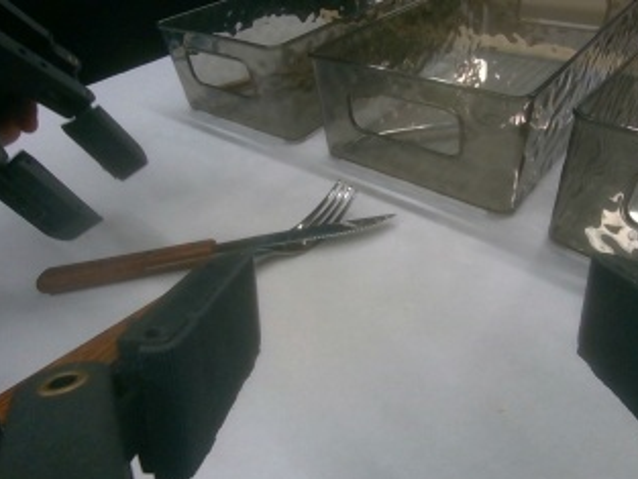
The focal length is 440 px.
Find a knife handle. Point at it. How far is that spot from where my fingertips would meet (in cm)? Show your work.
Where the fingertips would meet: pixel (413, 270), depth ~ 11.2 cm
Knife handle: pixel (117, 270), depth ~ 24.8 cm
Ahead = object depth - fingertip depth = 24.8 - 11.2 = 13.6 cm
Right of the fingertips ~ -15.5 cm
Down from the fingertips ~ 0.8 cm
Distance = sqrt(ahead**2 + right**2 + down**2) = sqrt(13.6**2 + (-15.5)**2 + 0.8**2) = 20.6 cm
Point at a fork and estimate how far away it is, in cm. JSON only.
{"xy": [180, 257], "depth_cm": 25.1}
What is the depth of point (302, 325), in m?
0.221
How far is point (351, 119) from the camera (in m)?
0.301
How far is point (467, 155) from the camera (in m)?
0.256
